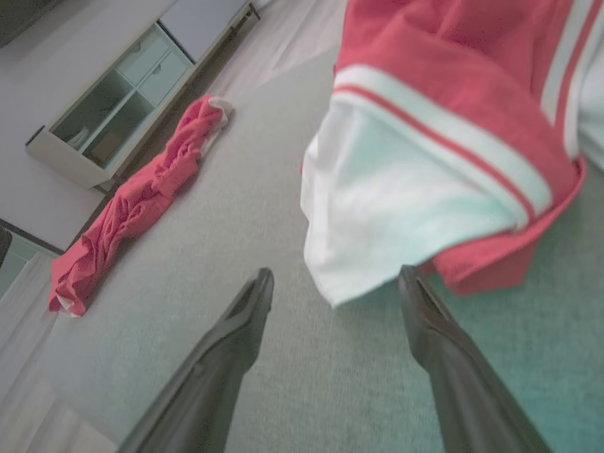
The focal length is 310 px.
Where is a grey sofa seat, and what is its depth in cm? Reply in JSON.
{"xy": [603, 338], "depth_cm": 10.4}
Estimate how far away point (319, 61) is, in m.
0.356
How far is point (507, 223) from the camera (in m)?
0.111
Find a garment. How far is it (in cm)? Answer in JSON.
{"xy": [142, 200], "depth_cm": 35.7}
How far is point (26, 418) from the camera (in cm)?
111.8
